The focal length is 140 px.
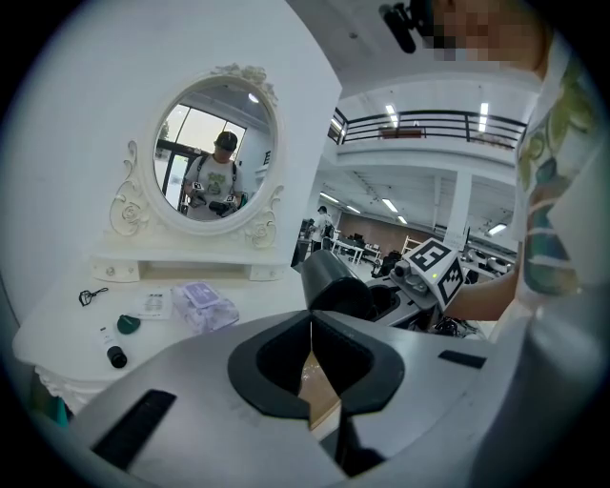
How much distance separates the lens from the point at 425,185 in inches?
100.35

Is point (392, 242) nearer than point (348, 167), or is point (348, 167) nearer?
point (348, 167)

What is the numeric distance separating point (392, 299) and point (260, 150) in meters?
0.693

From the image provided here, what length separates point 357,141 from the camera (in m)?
2.547

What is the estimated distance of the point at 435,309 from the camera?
14.6 cm

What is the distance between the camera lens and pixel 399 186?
3.180 metres

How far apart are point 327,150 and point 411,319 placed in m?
3.180

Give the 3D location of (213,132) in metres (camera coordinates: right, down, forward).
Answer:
(-0.364, -0.426, 0.412)

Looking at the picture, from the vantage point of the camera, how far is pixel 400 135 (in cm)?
213.5

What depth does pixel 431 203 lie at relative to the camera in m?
3.186

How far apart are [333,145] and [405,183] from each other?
191.1cm

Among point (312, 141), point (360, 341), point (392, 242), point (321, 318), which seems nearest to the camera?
point (360, 341)

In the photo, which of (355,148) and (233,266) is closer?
(233,266)

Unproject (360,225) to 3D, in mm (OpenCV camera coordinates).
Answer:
(1890, -609, 4916)

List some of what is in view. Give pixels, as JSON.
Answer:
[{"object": "oval mirror", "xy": [215, 157]}]

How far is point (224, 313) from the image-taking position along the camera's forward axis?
277 mm

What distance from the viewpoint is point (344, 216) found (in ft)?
16.962

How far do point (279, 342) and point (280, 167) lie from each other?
2.184ft
